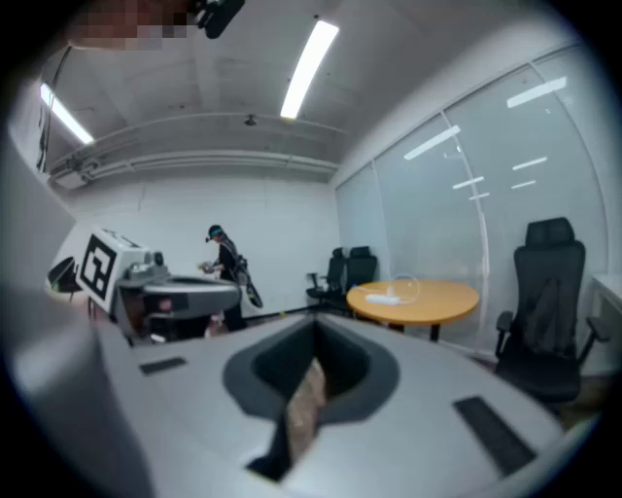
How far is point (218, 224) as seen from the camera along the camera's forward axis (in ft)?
7.30

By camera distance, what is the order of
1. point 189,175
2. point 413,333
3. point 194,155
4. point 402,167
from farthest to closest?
point 189,175
point 194,155
point 402,167
point 413,333

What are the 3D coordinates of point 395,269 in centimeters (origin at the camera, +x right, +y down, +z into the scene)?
(100.4, 30.8, 168.2)

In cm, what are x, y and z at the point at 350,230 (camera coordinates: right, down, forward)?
(62.2, -26.6, 249.7)

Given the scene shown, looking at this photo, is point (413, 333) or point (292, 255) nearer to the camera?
point (413, 333)

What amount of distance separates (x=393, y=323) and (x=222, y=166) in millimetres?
3281

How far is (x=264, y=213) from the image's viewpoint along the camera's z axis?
2.54 metres

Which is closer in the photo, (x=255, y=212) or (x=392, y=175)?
(x=392, y=175)

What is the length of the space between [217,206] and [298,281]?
1.99 m

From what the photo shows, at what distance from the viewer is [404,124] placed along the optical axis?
4.164 ft

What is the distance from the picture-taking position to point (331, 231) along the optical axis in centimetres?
298.1

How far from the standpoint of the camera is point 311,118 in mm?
2223

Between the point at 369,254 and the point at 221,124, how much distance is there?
11.041 ft

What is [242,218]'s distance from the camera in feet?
7.82

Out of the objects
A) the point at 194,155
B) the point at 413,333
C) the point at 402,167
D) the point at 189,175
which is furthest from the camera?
the point at 189,175

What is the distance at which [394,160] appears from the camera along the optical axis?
1536mm

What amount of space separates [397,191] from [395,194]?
0.05 m

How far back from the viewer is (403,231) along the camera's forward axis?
154.3cm

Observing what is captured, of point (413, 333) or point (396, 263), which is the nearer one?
point (413, 333)

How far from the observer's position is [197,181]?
2110 millimetres

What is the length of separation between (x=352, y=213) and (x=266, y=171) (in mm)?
1822

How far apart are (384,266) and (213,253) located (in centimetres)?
264.8

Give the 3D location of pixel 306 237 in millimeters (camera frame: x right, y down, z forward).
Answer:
(-152, -143, 2783)
